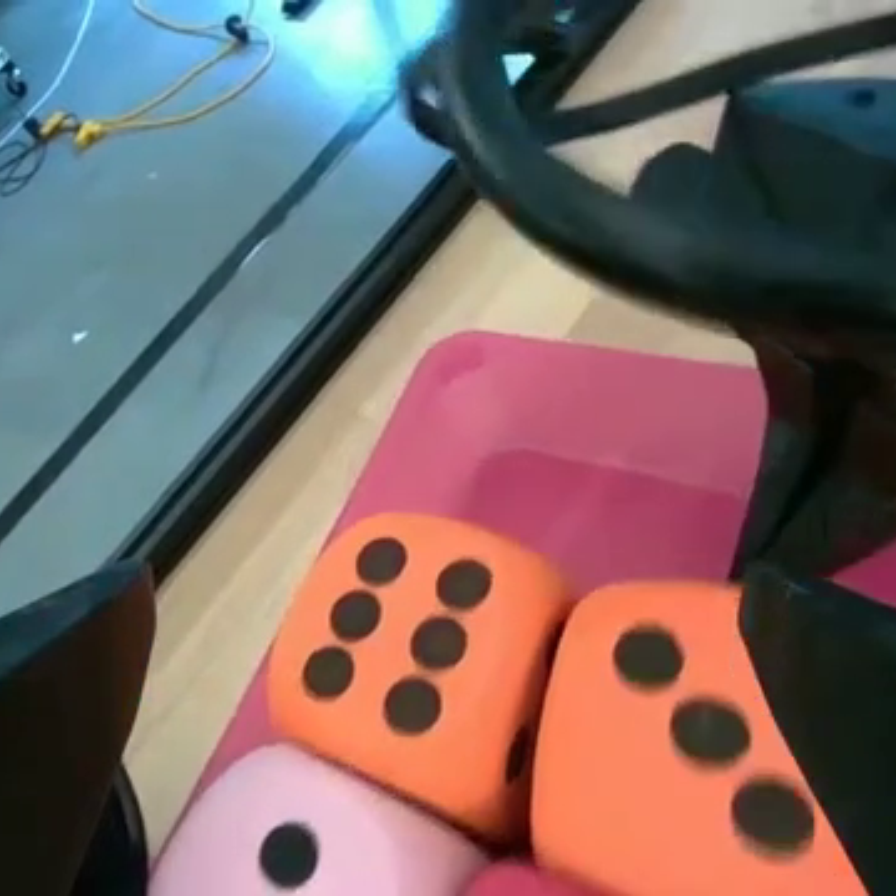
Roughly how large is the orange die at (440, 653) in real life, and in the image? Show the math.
Actual size ≈ 8.5 cm
Endpoints: (376, 781), (499, 536)
Size in the image = √((499 - 376)² + (781 - 536)²) = 274 px
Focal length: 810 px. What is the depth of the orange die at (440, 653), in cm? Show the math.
Distance from the camera = focal length · actual size / size in the image = 810 · 8.5 / 274 = 25.1 cm
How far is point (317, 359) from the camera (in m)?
0.44
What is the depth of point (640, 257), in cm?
12.5
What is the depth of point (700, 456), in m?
0.34
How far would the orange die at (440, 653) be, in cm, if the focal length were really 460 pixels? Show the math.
Distance from the camera = focal length · actual size / size in the image = 460 · 8.5 / 274 = 14.3 cm
